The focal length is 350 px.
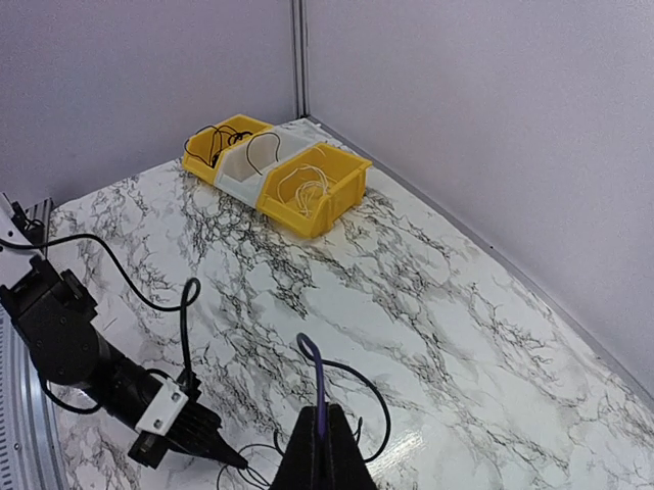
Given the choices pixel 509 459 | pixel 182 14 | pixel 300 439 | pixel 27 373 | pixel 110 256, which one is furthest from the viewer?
pixel 182 14

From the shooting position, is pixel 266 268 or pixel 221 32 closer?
pixel 266 268

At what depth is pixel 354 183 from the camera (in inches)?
23.07

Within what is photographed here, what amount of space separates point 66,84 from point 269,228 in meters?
0.574

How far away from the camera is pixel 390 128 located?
0.691 metres

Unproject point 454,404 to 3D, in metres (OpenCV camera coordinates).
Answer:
(0.163, 0.195, 0.371)

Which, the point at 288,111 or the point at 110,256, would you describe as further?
the point at 288,111

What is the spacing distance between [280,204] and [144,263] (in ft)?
0.826

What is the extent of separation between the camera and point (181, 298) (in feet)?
1.618

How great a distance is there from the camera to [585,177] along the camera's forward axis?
370mm

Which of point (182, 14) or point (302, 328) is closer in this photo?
point (302, 328)

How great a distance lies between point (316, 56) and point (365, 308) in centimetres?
66.1

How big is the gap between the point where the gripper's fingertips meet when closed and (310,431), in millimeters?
18

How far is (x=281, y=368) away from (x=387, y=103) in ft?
1.758

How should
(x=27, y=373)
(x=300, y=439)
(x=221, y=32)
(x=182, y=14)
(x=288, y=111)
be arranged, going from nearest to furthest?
(x=300, y=439)
(x=27, y=373)
(x=182, y=14)
(x=221, y=32)
(x=288, y=111)

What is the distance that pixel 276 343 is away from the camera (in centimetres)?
44.2

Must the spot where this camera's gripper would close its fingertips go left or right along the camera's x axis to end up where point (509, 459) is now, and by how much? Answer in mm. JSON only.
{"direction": "right", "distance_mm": 219}

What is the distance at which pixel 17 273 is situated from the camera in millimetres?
241

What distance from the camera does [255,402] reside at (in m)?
0.381

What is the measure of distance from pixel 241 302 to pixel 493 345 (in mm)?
356

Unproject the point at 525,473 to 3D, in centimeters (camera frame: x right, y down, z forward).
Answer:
(23.9, 26.6, 29.7)

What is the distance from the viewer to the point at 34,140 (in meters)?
0.606

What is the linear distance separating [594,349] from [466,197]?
340mm

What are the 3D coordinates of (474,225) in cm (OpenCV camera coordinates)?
(28.1, -3.1, 59.2)

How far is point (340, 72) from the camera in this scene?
0.757 meters

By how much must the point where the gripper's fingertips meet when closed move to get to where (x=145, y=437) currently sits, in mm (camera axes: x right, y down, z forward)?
(-147, 113, 148)

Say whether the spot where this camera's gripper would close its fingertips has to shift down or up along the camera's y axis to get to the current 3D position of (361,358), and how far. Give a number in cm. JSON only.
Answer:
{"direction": "down", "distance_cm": 9.4}
